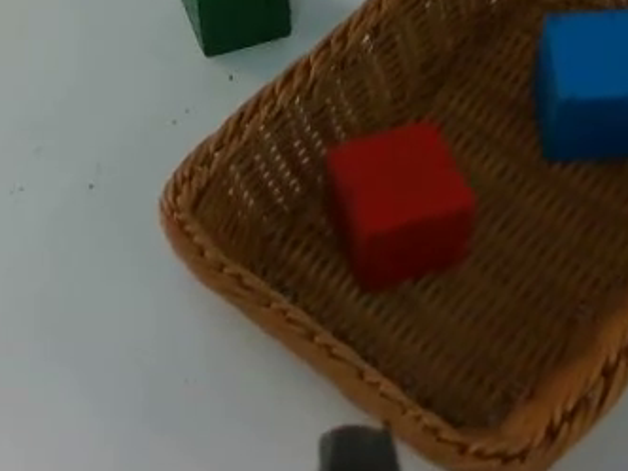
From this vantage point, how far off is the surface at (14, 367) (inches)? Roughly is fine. 20
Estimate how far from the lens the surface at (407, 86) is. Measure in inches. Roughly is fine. 22
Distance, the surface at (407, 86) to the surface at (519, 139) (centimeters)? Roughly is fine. 6
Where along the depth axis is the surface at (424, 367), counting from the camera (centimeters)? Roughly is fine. 50
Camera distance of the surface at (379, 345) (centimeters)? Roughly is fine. 50
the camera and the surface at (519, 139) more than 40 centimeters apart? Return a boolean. true
